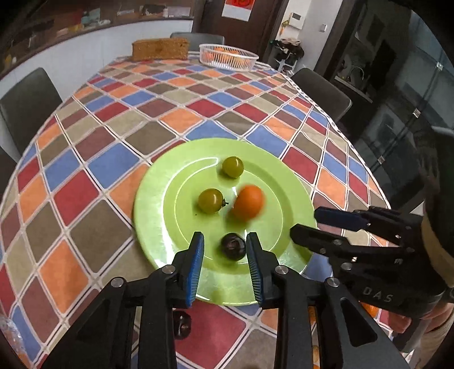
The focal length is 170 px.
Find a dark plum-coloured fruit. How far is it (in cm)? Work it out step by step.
Position in the image: (233, 246)
Endpoints: (225, 257), (241, 237)
Size in pixels = √((241 - 225)² + (257 - 237)²) = 26 px
Physical size ≈ 2.5 cm
Depth = focal length × physical size / size in pixels = 170 × 2.5 / 26 = 16.3 cm
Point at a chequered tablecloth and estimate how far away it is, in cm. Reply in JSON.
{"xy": [113, 119], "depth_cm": 27.1}
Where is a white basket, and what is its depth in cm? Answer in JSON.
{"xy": [228, 57], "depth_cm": 51.9}
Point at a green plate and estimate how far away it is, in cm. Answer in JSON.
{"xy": [159, 199], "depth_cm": 18.4}
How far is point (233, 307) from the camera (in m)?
0.15
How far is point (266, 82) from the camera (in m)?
0.56
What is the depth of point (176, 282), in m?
0.08
